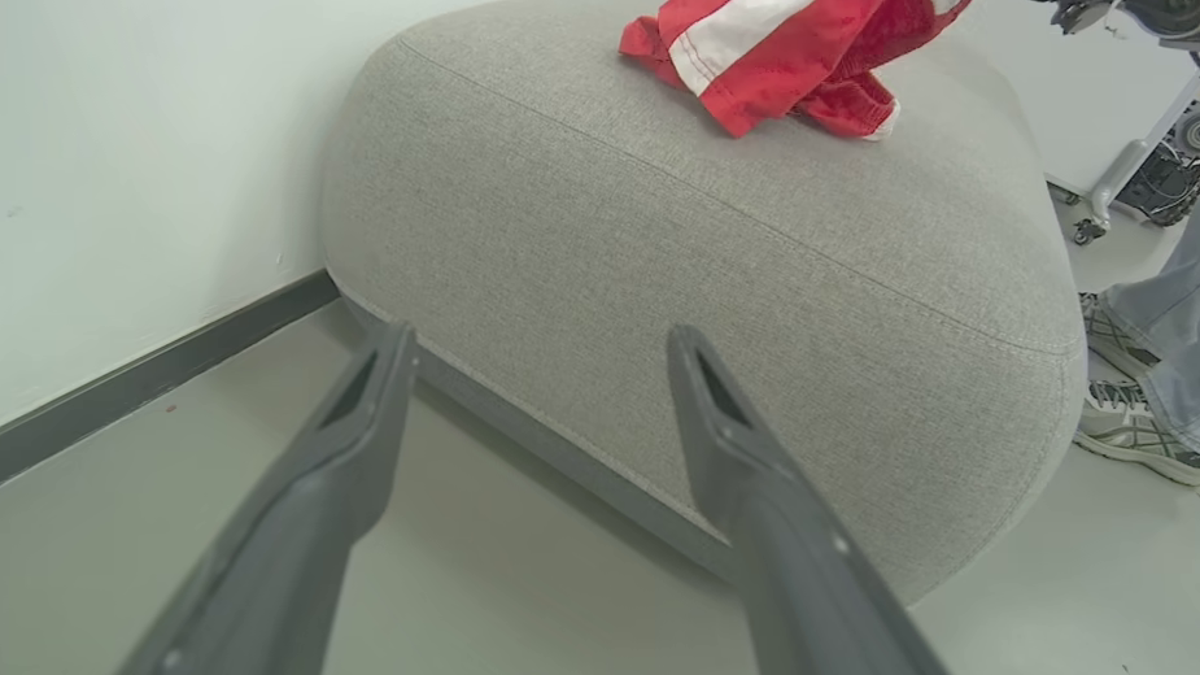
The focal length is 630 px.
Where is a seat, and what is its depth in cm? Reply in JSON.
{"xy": [712, 256], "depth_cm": 38.2}
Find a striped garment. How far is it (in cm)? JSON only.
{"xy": [804, 22], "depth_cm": 37.5}
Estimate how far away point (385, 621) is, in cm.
46.2
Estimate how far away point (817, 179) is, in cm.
39.6
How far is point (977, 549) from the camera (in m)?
0.382
